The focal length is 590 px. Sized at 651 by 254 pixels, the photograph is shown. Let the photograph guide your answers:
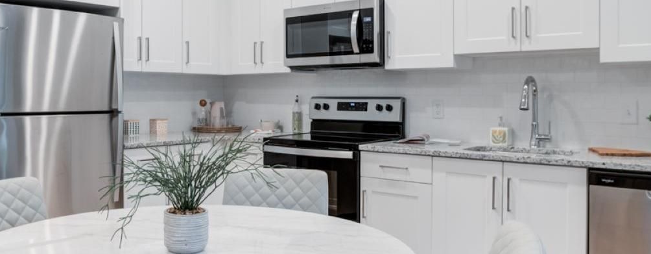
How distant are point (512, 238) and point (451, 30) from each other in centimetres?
214

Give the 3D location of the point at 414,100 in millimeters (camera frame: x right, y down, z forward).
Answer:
(553, -175, 3897)

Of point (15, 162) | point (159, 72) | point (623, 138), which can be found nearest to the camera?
point (15, 162)

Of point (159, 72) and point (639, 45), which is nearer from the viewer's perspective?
point (639, 45)

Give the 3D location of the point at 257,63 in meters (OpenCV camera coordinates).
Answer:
(-0.49, -0.45, 4.17)

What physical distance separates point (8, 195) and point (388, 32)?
2324 mm

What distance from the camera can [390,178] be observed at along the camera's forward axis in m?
3.30

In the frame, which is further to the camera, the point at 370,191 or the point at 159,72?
the point at 159,72

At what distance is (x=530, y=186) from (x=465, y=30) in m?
0.92

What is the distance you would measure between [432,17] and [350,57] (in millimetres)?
537

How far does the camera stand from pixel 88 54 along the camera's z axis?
118 inches

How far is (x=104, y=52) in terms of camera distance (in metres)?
3.07

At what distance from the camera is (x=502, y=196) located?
297 centimetres

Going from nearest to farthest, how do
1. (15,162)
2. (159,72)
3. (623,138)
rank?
(15,162) < (623,138) < (159,72)

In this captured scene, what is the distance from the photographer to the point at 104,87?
307cm

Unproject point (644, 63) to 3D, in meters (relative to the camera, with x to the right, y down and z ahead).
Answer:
(1.53, -0.32, 3.09)

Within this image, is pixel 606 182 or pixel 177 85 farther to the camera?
pixel 177 85

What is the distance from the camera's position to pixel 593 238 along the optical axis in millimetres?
2741

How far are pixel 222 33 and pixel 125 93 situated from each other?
849mm

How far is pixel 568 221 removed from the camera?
2810 millimetres

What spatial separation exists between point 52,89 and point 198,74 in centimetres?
167

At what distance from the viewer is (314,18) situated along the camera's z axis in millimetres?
3781

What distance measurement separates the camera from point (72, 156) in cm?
293
